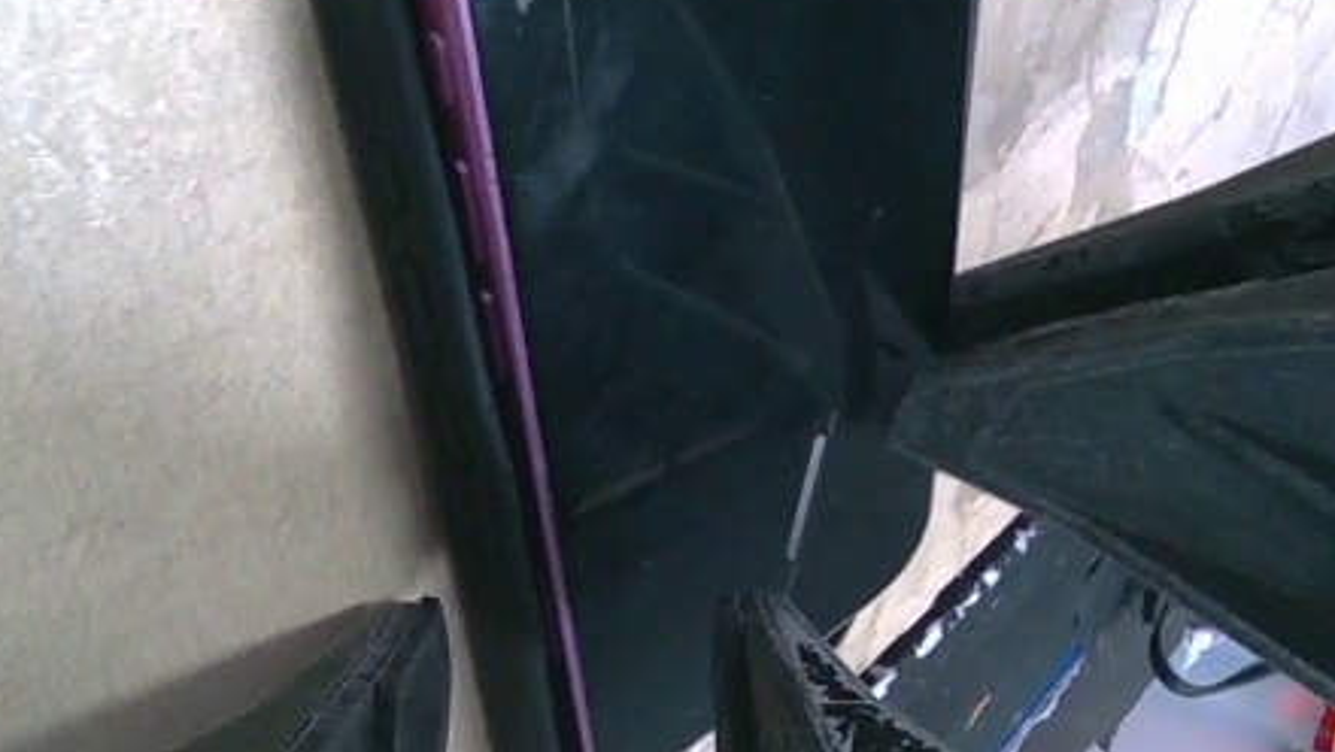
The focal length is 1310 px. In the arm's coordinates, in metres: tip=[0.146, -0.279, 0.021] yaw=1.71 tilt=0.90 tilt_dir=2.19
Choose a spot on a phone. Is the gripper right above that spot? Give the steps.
Phone: at (684, 119)
Going straight down, the gripper lands at: (568, 614)
Gap right in the picture ≈ 0.015 m
Gap up in the picture ≈ 0.054 m
Picture right, in the arm's axes = (cos(yaw), sin(yaw)) = (cos(1.71), sin(1.71)) = (-0.139, 0.990)
Picture up, in the arm's axes = (-sin(yaw), cos(yaw)) = (-0.990, -0.139)
Move = gap right × picture right + gap up × picture up = 0.015 × (-0.139, 0.990) + 0.054 × (-0.990, -0.139) = (-0.056, 0.007) m
New position = tip + move = (0.146, -0.279) + (-0.056, 0.007) = (0.090, -0.272) m
Distance to move = √((-0.056)² + 0.007²) = 0.056 m
Lined up (within 0.02 m)? 0.056 ≥ 0.02, so no
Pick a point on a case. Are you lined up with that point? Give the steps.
Case: at (365, 119)
Going straight down, the gripper lands at: (568, 614)
Gap right in the picture ≈ -0.016 m
Gap up in the picture ≈ 0.058 m
Picture right, in the arm's axes = (cos(yaw), sin(yaw)) = (cos(1.71), sin(1.71)) = (-0.139, 0.990)
Picture up, in the arm's axes = (-sin(yaw), cos(yaw)) = (-0.990, -0.139)
Move = gap right × picture right + gap up × picture up = -0.016 × (-0.139, 0.990) + 0.058 × (-0.990, -0.139) = (-0.055, -0.024) m
New position = tip + move = (0.146, -0.279) + (-0.055, -0.024) = (0.091, -0.303) m
Distance to move = √((-0.055)² + (-0.024)²) = 0.060 m
Lined up (within 0.02 m)? 0.060 ≥ 0.02, so no
